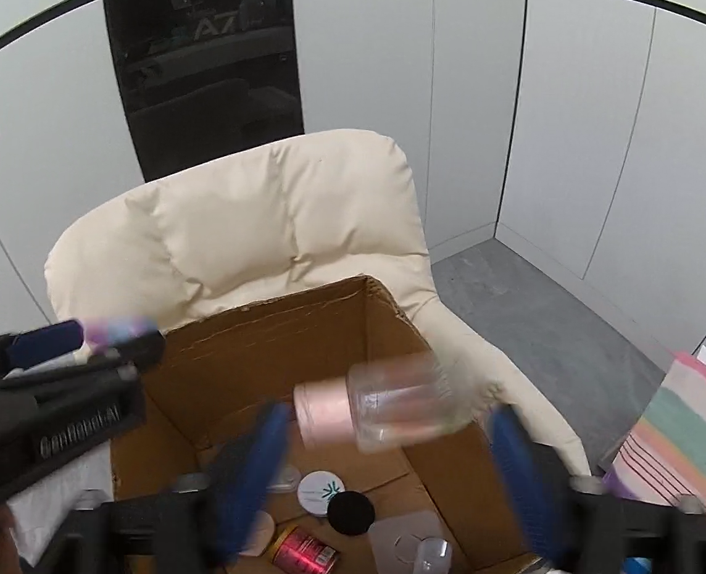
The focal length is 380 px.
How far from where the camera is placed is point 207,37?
0.587 metres

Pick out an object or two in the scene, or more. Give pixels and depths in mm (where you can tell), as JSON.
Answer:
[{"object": "clear jar", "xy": [385, 408]}, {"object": "cardboard box", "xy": [187, 353], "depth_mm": 348}]

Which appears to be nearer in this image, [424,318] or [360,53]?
[424,318]

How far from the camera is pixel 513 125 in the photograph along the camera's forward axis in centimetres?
114.0

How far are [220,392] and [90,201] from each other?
54.9cm

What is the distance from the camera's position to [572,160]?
98.5 cm

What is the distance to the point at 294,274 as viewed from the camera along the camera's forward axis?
0.525m

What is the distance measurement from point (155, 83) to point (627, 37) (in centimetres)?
111.0

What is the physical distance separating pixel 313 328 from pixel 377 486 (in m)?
0.206

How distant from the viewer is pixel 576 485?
66 millimetres

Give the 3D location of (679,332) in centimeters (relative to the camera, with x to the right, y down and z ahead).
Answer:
(96.0, 12.1, 81.2)

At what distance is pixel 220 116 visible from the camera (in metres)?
0.703

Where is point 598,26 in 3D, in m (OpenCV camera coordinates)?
(0.638, -0.728, 0.685)

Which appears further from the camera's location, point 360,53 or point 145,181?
point 360,53

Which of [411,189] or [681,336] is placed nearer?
[411,189]

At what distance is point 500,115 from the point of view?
1.088 m

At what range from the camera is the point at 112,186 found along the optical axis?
65.3 cm

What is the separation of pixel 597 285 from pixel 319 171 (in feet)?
3.425
